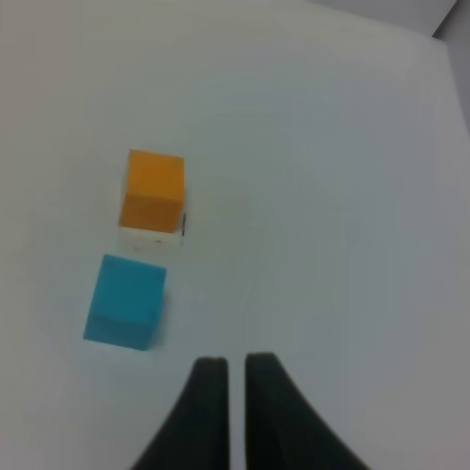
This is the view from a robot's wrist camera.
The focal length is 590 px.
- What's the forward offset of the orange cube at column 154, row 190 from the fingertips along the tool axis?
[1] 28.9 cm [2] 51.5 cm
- [1] 28.9 cm
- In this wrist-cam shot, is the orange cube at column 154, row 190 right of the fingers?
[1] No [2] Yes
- [1] No
